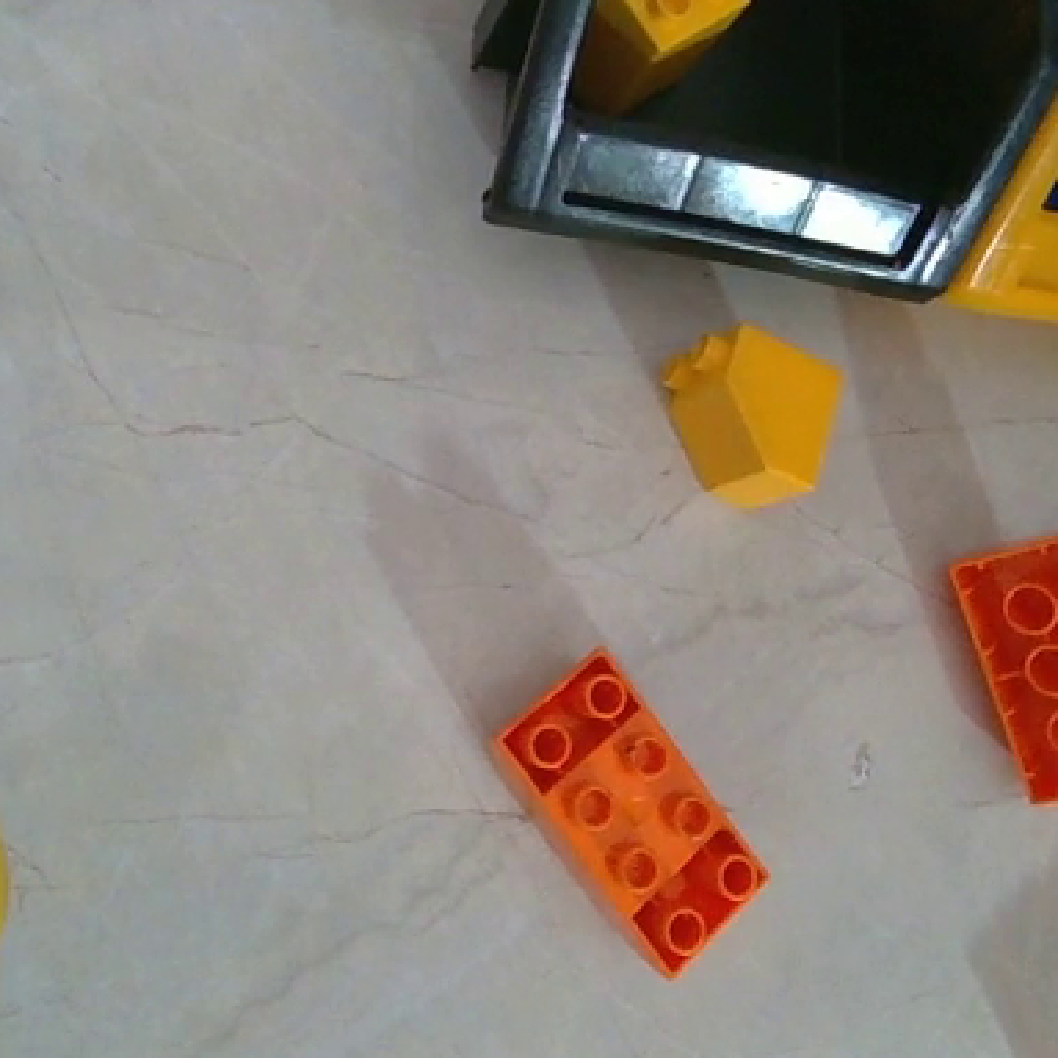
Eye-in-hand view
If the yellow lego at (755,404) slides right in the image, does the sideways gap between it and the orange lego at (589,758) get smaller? No
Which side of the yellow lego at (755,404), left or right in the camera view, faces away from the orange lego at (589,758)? Right
